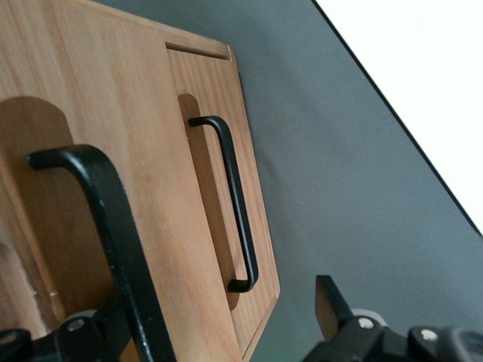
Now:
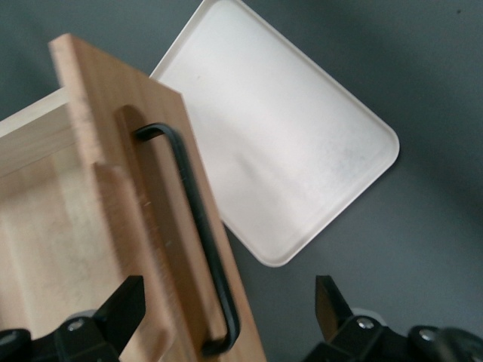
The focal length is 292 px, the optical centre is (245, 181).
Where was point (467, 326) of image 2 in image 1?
out of view
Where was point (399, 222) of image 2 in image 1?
out of view
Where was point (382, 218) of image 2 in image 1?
out of view
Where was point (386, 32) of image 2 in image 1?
out of view
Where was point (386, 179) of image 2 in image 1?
out of view
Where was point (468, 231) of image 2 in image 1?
out of view
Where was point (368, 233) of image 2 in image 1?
out of view
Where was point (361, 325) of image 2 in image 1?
on the gripper
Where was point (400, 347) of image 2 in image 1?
on the gripper
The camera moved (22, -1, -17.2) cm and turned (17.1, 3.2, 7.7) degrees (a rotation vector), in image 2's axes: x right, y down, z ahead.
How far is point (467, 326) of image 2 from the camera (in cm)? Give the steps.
Same point in image 1: out of view, so can't triangulate
Estimated depth ~ 37.8 cm
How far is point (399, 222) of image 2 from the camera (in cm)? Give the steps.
Same point in image 1: out of view, so can't triangulate
Estimated depth ~ 39.6 cm
